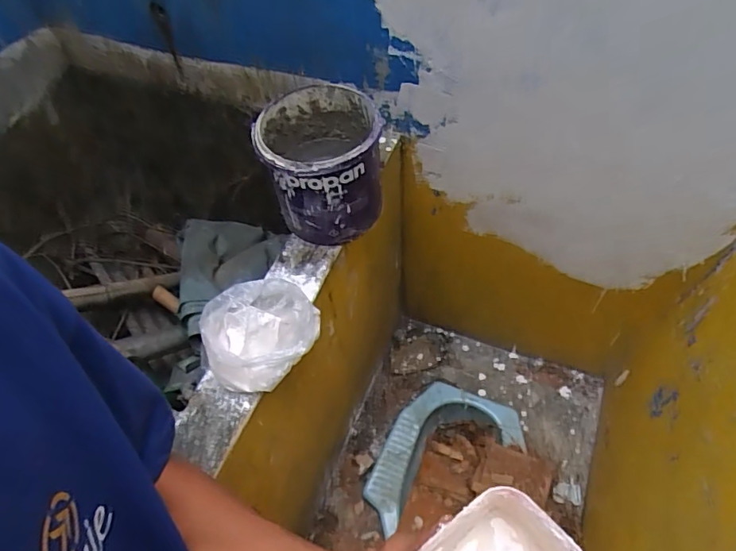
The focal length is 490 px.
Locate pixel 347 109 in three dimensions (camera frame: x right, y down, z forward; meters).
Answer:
(-0.032, -0.266, 0.787)

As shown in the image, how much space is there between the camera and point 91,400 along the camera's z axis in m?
0.29

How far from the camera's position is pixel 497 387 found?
1.41 m

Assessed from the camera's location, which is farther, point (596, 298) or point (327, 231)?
point (596, 298)

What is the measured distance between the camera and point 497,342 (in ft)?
4.70

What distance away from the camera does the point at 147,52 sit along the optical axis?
40.65 inches

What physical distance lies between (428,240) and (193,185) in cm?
64.0

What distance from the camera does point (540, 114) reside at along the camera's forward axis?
806mm

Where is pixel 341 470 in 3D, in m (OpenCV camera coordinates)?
(-0.071, 0.521, 1.313)

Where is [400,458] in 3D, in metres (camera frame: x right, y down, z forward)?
(0.085, 0.481, 1.293)

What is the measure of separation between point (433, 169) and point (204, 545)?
30.71 inches

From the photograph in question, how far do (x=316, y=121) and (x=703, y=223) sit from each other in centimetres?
68.1

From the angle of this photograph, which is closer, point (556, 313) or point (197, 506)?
point (197, 506)

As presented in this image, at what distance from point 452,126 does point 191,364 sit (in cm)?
75.2

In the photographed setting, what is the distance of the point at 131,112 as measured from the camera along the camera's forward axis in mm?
1174

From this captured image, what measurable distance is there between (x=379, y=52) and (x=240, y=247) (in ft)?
2.02

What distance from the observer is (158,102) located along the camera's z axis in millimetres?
1133

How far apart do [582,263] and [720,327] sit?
272mm

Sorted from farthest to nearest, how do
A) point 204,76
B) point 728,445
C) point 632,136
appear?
point 204,76 → point 632,136 → point 728,445

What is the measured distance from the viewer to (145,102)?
3.746ft

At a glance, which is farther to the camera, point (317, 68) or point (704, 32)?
point (317, 68)

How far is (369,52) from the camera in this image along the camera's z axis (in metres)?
0.83

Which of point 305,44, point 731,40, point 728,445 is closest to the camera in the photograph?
point 731,40
